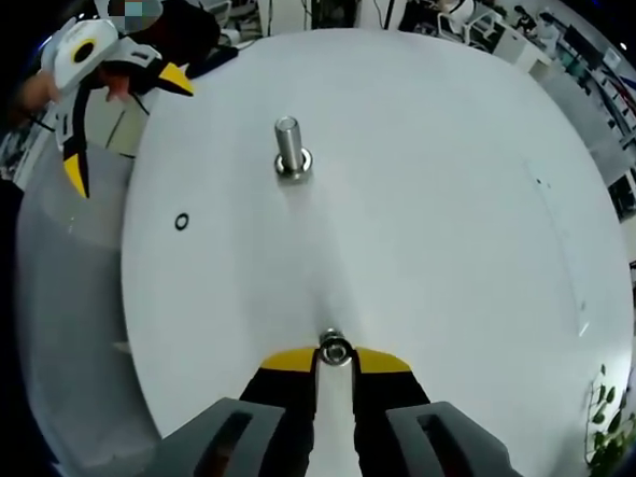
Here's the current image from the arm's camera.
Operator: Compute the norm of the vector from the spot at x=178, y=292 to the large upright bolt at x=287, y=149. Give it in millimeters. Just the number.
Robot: 162
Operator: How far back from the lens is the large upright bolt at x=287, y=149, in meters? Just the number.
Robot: 0.174
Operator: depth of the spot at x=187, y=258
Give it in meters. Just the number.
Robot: 0.192
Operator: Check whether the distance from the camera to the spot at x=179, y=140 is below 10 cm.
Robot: Nope
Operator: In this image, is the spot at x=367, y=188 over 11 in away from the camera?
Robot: Nope
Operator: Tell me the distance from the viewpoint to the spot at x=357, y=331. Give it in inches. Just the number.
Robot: 6.7
